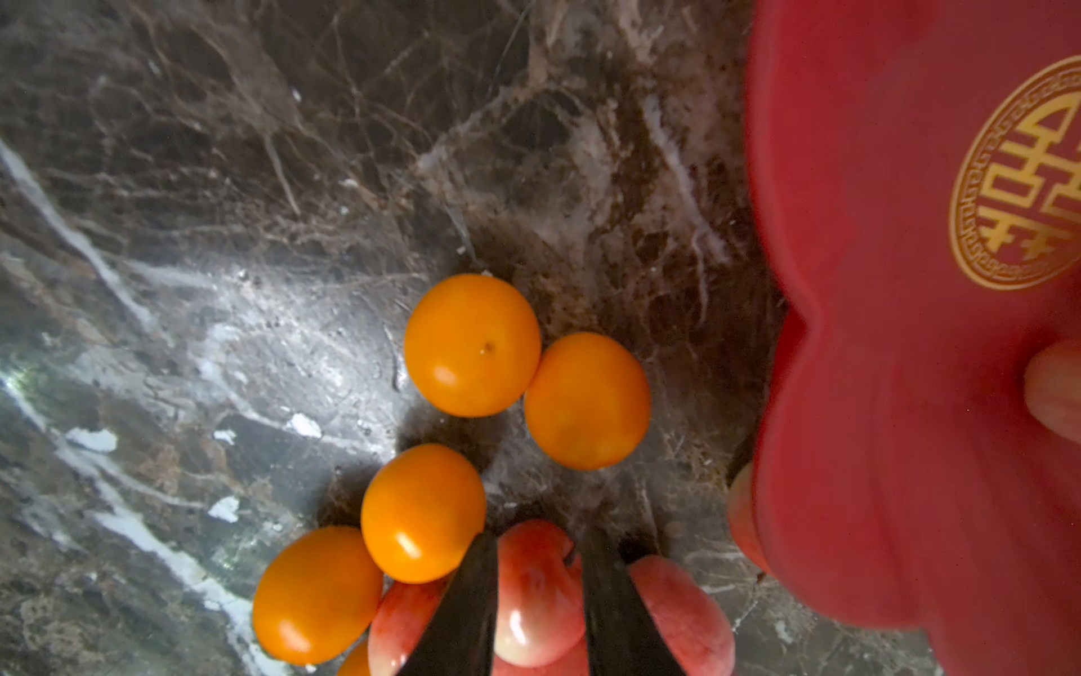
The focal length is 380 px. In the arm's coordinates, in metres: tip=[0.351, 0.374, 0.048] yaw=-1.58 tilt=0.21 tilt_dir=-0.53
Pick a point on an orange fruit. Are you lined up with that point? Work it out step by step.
Orange fruit: at (470, 329)
Going straight down, the gripper lands at: (531, 469)
Offset right in the picture ≈ -0.015 m
Offset up in the picture ≈ 0.054 m
Picture right, in the arm's axes = (cos(yaw), sin(yaw)) = (cos(-1.58), sin(-1.58)) = (-0.009, -1.000)
Picture up, in the arm's axes = (-sin(yaw), cos(yaw)) = (1.000, -0.009)
Move = offset right × picture right + offset up × picture up = -0.015 × (-0.009, -1.000) + 0.054 × (1.000, -0.009) = (0.054, 0.015) m
Target = tip + move = (0.351, 0.374) + (0.054, 0.015) = (0.405, 0.389) m
Distance to move = √(0.054² + 0.015²) = 0.056 m
Lined up (within 0.02 m)? 0.056 ≥ 0.02, so no
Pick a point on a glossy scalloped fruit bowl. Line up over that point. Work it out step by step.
Glossy scalloped fruit bowl: at (918, 489)
Going straight down, the gripper lands at: (531, 469)
Offset right in the picture ≈ 0.113 m
Offset up in the picture ≈ 0.004 m
Picture right, in the arm's axes = (cos(yaw), sin(yaw)) = (cos(-1.58), sin(-1.58)) = (-0.009, -1.000)
Picture up, in the arm's axes = (-sin(yaw), cos(yaw)) = (1.000, -0.009)
Move = offset right × picture right + offset up × picture up = 0.113 × (-0.009, -1.000) + 0.004 × (1.000, -0.009) = (0.003, -0.113) m
Target = tip + move = (0.351, 0.374) + (0.003, -0.113) = (0.354, 0.261) m
Distance to move = √(0.003² + (-0.113)²) = 0.113 m
Lined up to begin with (within 0.02 m)? 0.113 ≥ 0.02, so no
